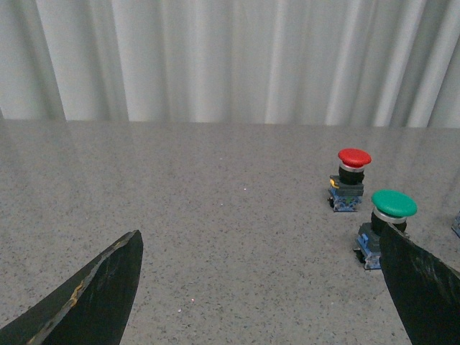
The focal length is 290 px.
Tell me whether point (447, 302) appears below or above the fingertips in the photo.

below

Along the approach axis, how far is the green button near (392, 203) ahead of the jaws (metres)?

0.137 metres

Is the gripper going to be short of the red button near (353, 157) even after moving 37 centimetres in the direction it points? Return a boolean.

false

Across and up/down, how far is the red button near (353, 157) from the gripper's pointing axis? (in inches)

right: 5.5 inches, then down: 3.2 inches

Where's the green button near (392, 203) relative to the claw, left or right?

right

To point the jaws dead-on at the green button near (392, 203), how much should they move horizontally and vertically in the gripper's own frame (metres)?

right: 0.141 metres, then down: 0.083 metres

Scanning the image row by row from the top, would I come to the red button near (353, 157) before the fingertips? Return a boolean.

true

